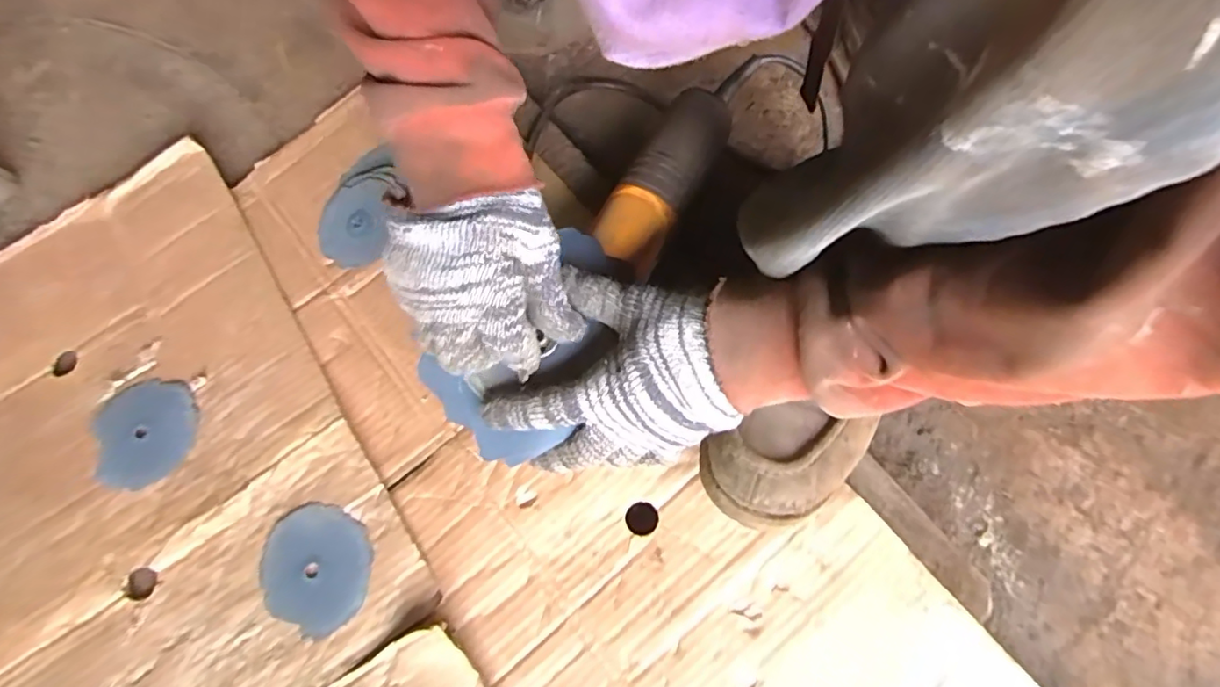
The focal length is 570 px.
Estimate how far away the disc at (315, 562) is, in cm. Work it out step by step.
Opposite edges: (315, 501), (315, 639)
Real span ≈ 10.6 cm
Span in pixels = 639 − 501 = 138 px
Distance = focal length × real span ÷ span in pixels = 570 × 10.6 ÷ 138 = 43.8 cm
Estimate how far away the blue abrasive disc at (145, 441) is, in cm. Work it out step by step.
Opposite edges: (143, 380), (143, 487)
Real span ≈ 8.9 cm
Span in pixels = 487 − 380 = 107 px
Distance = focal length × real span ÷ span in pixels = 570 × 8.9 ÷ 107 = 47.4 cm
